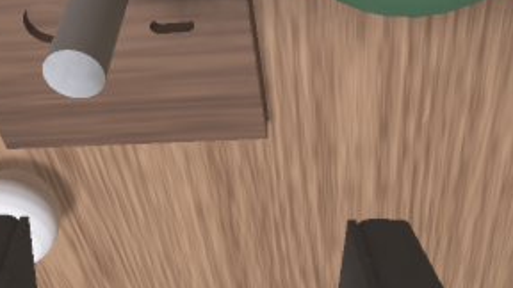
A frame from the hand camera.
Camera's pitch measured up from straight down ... 47 degrees
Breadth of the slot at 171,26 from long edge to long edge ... 0.005 metres
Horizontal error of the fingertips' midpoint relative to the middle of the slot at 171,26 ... 0.036 metres
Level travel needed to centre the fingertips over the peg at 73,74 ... 0.033 metres
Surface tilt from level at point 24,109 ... 0 degrees
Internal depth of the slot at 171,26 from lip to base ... 0.005 metres
